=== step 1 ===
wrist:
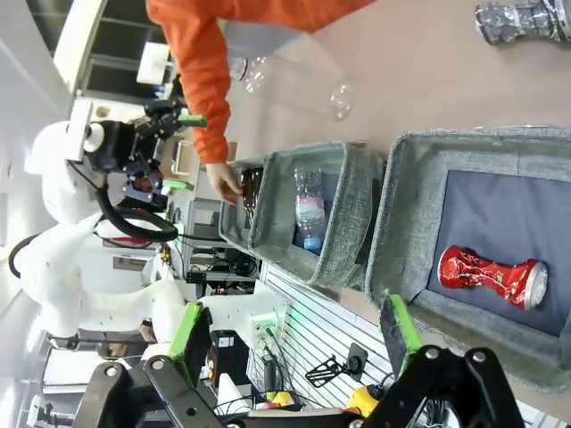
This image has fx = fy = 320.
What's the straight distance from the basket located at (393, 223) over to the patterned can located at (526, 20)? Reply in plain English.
Measured point to point, the basket located at (393, 223) and the patterned can located at (526, 20) are 31.3 cm apart.
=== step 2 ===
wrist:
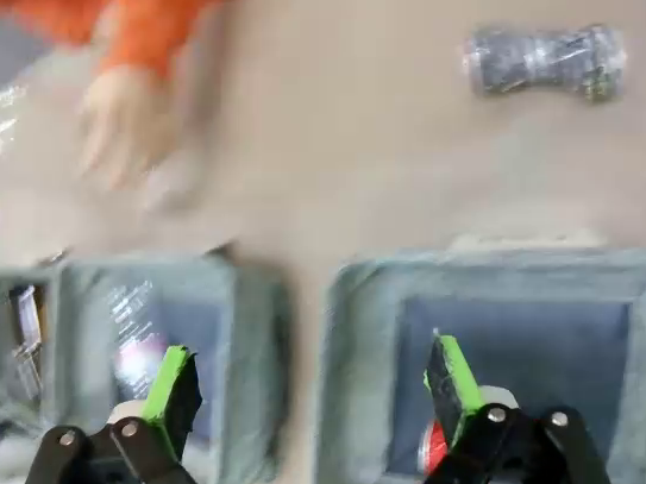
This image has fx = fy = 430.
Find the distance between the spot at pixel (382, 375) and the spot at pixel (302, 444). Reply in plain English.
The direct distance between the spot at pixel (382, 375) and the spot at pixel (302, 444) works out to 11.7 cm.
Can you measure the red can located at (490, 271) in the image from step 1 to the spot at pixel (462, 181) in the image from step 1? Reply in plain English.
A string stretched from the red can located at (490, 271) in the image from step 1 to the spot at pixel (462, 181) in the image from step 1 would measure 12.8 cm.
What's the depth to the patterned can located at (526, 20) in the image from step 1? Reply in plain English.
The z-distance from the camera to the patterned can located at (526, 20) in the image from step 1 is 23.9 cm.
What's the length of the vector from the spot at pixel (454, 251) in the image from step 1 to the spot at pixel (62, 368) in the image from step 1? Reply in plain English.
The spot at pixel (62, 368) in the image from step 1 lies at a distance from the spot at pixel (454, 251) in the image from step 1 of about 377.3 cm.
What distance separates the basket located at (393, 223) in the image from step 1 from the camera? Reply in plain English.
The picture puts the basket located at (393, 223) in the image from step 1 at a depth of 40.2 cm.
